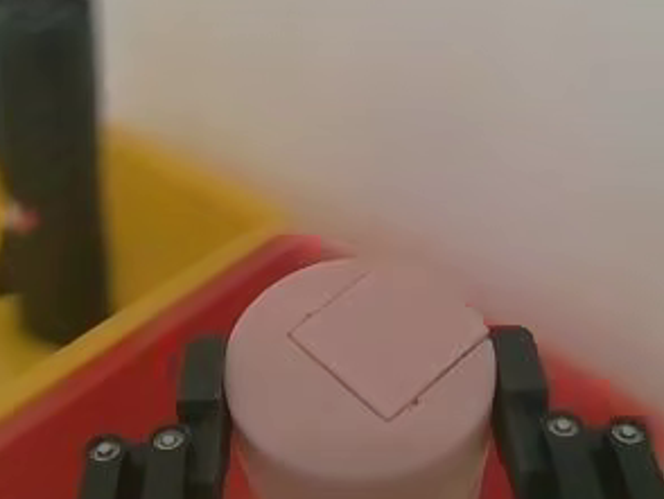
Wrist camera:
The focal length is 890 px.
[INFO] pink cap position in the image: (360, 355)
